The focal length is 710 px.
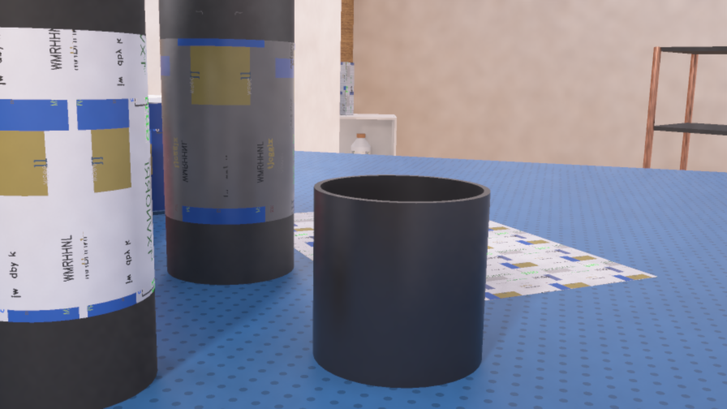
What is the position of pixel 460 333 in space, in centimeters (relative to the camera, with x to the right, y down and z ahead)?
(4.4, 5.8, 32.1)

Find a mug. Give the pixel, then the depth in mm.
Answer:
[399, 278], 306 mm

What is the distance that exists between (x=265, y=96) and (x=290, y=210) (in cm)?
8.1

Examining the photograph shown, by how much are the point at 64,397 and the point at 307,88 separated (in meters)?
1.481

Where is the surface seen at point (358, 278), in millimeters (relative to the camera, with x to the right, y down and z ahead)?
(-2, 32, 311)

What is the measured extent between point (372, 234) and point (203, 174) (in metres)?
0.180

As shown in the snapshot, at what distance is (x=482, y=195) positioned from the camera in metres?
0.323

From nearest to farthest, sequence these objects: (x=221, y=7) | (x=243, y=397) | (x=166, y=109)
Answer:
(x=243, y=397)
(x=221, y=7)
(x=166, y=109)

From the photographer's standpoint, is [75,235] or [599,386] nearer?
[75,235]

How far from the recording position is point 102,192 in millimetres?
277

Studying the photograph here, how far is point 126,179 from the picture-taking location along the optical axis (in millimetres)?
286

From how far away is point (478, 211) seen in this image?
1.040 ft

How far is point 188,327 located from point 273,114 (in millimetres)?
148

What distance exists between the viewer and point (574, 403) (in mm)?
304

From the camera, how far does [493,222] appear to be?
0.670 m

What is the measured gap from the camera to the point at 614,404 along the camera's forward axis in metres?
0.304

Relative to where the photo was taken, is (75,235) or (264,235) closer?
(75,235)

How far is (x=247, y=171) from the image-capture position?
0.451 m
